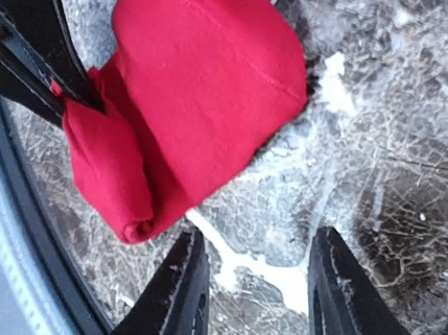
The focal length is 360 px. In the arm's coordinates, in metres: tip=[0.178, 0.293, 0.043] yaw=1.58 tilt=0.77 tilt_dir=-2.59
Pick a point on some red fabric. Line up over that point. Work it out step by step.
Red fabric: pixel (202, 78)
Going straight down, the gripper lands at: (309, 217)
Offset right in the picture ~ -0.034 m
Offset up in the picture ~ 0.045 m
Picture right, in the arm's axes = (cos(yaw), sin(yaw)) = (cos(1.58), sin(1.58)) = (-0.009, 1.000)
Picture up, in the arm's axes = (-sin(yaw), cos(yaw)) = (-1.000, -0.009)
Move = offset right * picture right + offset up * picture up = -0.034 * (-0.009, 1.000) + 0.045 * (-1.000, -0.009) = (-0.045, -0.034) m
New position = tip + move = (0.178, 0.293) + (-0.045, -0.034) = (0.133, 0.259) m
Length of the move = sqrt((-0.045)**2 + (-0.034)**2) = 0.056 m
Lined up to begin with (within 0.02 m)? 0.056 >= 0.02, so no
